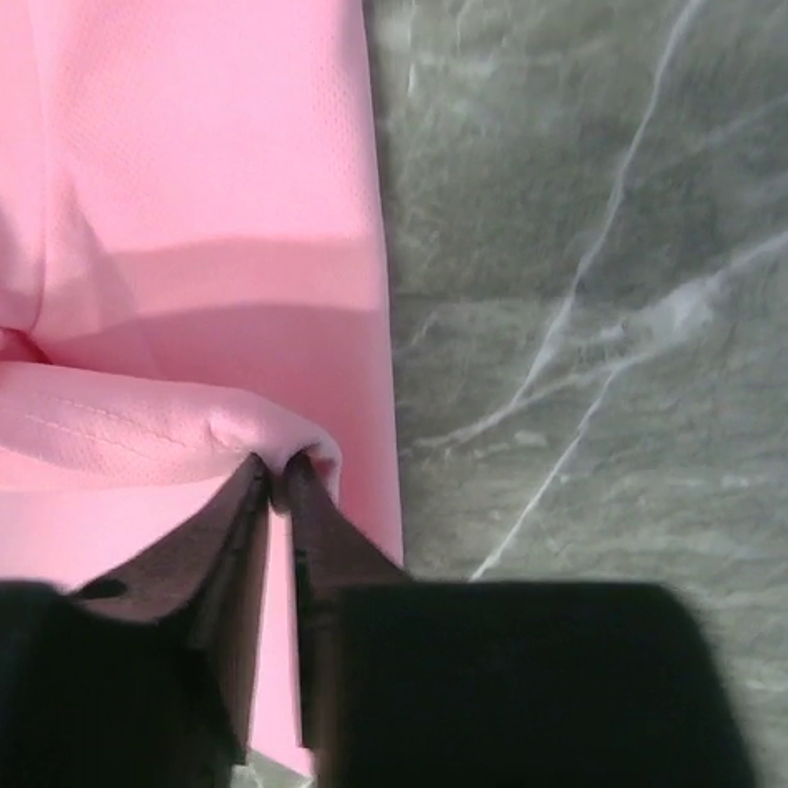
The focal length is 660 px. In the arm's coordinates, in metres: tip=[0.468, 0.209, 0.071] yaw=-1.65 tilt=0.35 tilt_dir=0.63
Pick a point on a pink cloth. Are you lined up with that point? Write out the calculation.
Pink cloth: at (73, 252)
Spot straight below the gripper: (322, 362)
Offset right in the image ≈ -0.069 m
Offset up in the image ≈ 0.029 m
Image right, in the arm's axes = (cos(yaw), sin(yaw)) = (cos(-1.65), sin(-1.65)) = (-0.079, -0.997)
Image up, in the arm's axes = (-sin(yaw), cos(yaw)) = (0.997, -0.079)
Move = offset right × image right + offset up × image up = -0.069 × (-0.079, -0.997) + 0.029 × (0.997, -0.079) = (0.034, 0.067) m
New position = tip + move = (0.468, 0.209) + (0.034, 0.067) = (0.502, 0.276) m
Length of the move = √(0.034² + 0.067²) = 0.075 m
Lined up (within 0.02 m)? 0.075 ≥ 0.02, so no
